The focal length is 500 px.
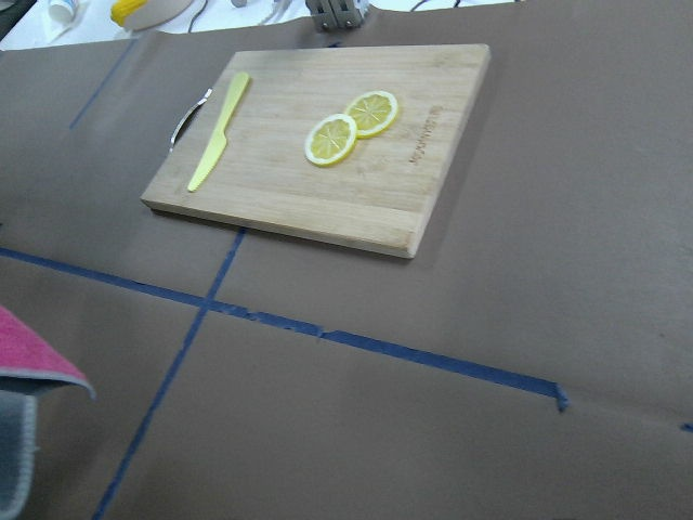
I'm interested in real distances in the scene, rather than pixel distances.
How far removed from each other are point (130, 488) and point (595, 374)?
1.166 feet

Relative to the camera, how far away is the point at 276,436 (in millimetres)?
375

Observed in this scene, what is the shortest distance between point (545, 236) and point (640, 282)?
0.235 feet

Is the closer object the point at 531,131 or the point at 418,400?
the point at 418,400

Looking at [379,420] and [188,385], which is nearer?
[379,420]

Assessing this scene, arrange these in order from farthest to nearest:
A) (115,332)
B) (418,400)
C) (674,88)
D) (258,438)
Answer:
1. (115,332)
2. (674,88)
3. (258,438)
4. (418,400)

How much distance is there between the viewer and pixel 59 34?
3.701 ft

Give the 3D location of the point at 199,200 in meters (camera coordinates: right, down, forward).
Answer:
(-0.154, -0.060, 0.521)

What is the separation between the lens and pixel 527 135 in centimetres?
43.3

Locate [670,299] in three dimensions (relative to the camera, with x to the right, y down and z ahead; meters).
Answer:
(0.211, 0.027, 0.327)

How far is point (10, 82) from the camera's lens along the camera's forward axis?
2.926 ft

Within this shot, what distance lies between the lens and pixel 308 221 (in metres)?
0.45

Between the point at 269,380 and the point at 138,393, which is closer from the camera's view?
the point at 269,380

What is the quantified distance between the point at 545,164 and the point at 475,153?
6.0 cm

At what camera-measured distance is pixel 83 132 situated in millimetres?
708

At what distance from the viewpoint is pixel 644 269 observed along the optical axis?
34.3 cm

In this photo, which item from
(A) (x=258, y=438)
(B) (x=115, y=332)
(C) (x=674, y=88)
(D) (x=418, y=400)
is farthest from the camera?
(B) (x=115, y=332)

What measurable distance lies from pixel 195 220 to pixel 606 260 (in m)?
0.39

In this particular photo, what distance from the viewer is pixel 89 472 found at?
41.6 cm

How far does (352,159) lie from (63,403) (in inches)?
13.91

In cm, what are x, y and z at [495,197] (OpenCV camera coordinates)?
(12.2, -5.0, 41.3)

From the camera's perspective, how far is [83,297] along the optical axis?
530 mm

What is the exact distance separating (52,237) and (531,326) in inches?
21.77
